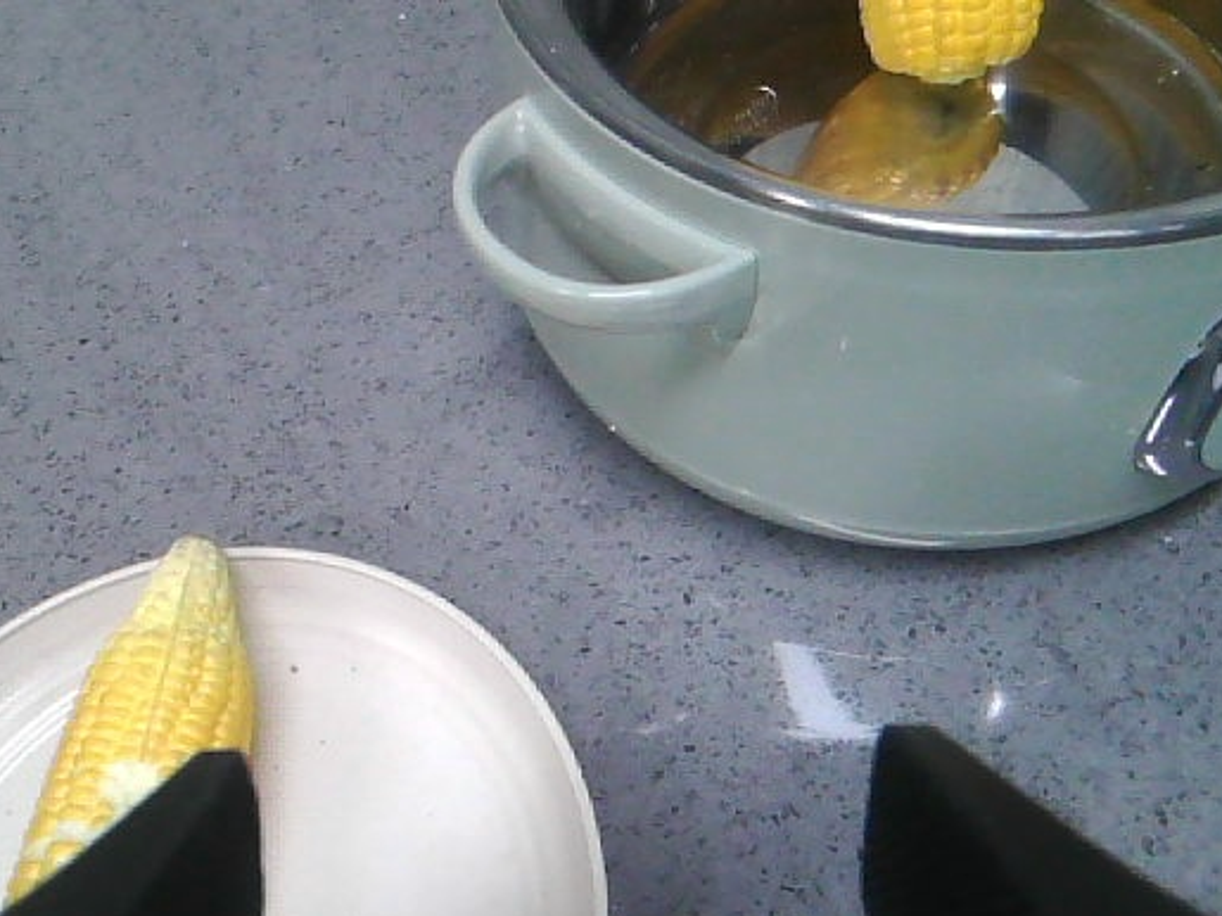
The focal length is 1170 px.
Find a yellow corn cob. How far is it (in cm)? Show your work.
Pixel: (938, 41)
Edges: (869, 41), (1030, 41)
Apparent size = 1030 − 869 = 161 px
Actual size ≈ 4.4 cm
Distance from the camera = focal length × actual size ÷ apparent size = 1170 × 4.4 ÷ 161 = 32.0 cm
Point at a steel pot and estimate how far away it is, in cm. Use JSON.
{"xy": [1012, 373], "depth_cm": 24.9}
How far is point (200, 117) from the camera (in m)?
0.441
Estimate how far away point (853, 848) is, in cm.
28.6
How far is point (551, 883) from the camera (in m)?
0.279
